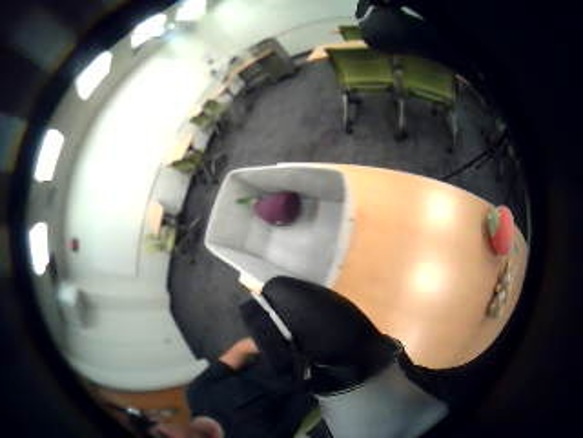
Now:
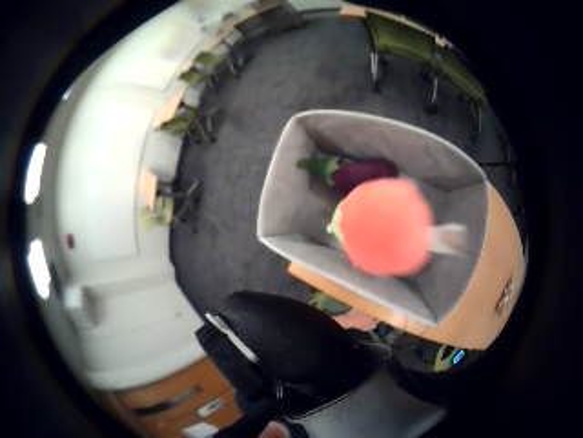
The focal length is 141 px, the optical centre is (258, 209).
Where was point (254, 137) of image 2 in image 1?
hidden
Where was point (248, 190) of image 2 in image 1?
hidden
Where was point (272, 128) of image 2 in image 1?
hidden
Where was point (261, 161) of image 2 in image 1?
hidden
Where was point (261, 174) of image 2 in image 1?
hidden
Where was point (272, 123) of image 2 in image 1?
hidden
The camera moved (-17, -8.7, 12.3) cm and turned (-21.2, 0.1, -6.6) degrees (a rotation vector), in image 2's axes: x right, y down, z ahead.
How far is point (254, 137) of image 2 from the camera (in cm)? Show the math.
In image 1: hidden, so can't triangulate
Depth by eye ≈ 148.3 cm
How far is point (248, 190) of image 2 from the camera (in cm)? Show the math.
In image 1: hidden, so can't triangulate
Depth by eye ≈ 150.3 cm
